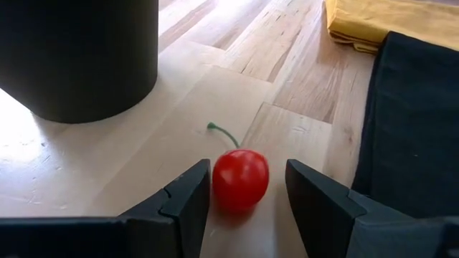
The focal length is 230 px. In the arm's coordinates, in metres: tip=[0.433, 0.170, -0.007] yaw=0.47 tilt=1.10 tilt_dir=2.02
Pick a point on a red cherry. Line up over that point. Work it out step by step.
Red cherry: pixel (240, 178)
Where the gripper would land: (252, 171)
Gap right in the picture ~ -0.006 m
Gap up in the picture ~ -0.012 m
Picture right, in the arm's axes = (cos(yaw), sin(yaw)) = (cos(0.47), sin(0.47)) = (0.892, 0.453)
Picture up, in the arm's axes = (-sin(yaw), cos(yaw)) = (-0.453, 0.892)
Move = gap right * picture right + gap up * picture up = -0.006 * (0.892, 0.453) + (-0.012) * (-0.453, 0.892) = (0.000, -0.013) m
Target = tip + move = (0.433, 0.170) + (0.000, -0.013) = (0.433, 0.157) m
Length of the move = sqrt(0.000**2 + (-0.013)**2) = 0.013 m
Lined up to begin with (within 0.02 m)? 0.013 < 0.02, so yes
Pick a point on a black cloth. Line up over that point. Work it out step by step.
Black cloth: pixel (415, 122)
Where the gripper would land: (252, 171)
Gap right in the picture ~ 0.095 m
Gap up in the picture ~ 0.032 m
Picture right, in the arm's axes = (cos(yaw), sin(yaw)) = (cos(0.47), sin(0.47)) = (0.892, 0.453)
Picture up, in the arm's axes = (-sin(yaw), cos(yaw)) = (-0.453, 0.892)
Move = gap right * picture right + gap up * picture up = 0.095 * (0.892, 0.453) + 0.032 * (-0.453, 0.892) = (0.070, 0.072) m
Target = tip + move = (0.433, 0.170) + (0.070, 0.072) = (0.503, 0.242) m
Length of the move = sqrt(0.070**2 + 0.072**2) = 0.100 m
Lined up to begin with (within 0.02 m)? 0.100 >= 0.02, so no
